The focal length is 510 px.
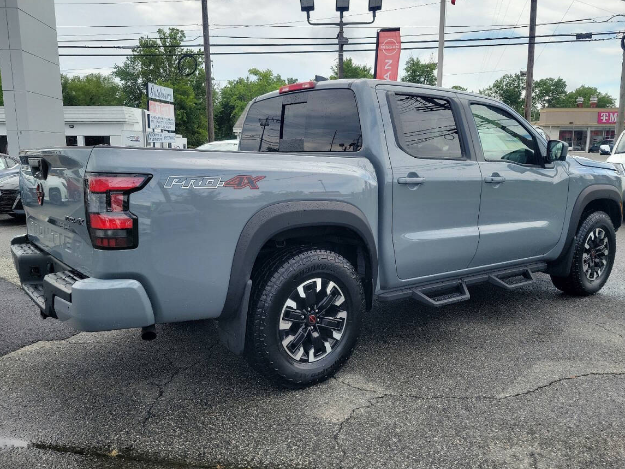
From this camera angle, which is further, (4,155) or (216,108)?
(216,108)

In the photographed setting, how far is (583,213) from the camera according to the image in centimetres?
523

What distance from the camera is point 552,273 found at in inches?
202

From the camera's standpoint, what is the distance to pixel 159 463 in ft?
8.01

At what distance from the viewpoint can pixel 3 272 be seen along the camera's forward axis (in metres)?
6.37

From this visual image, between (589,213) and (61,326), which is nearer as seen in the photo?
(61,326)

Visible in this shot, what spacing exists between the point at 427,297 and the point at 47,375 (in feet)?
8.91

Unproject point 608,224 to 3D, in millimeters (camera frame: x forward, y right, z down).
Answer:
(5288, 3058, -101)

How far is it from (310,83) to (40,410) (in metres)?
2.86

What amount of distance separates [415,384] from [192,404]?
4.65ft

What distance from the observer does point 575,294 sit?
5335 mm

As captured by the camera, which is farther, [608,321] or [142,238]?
[608,321]

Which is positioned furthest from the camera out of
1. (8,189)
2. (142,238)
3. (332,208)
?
(8,189)

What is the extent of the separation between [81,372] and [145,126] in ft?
54.6

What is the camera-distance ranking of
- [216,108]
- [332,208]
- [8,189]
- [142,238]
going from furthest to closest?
[216,108]
[8,189]
[332,208]
[142,238]

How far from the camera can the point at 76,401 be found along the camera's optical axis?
10.0 feet

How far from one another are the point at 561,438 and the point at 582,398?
0.56 metres

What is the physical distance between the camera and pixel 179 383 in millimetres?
3294

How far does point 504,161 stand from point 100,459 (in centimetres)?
365

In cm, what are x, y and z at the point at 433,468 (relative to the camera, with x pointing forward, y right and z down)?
(241, 58, 111)

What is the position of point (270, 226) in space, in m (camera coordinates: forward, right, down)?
(2.89, -0.24, -0.05)

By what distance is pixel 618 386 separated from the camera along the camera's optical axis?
3.31 metres

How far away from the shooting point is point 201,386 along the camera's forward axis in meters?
3.25
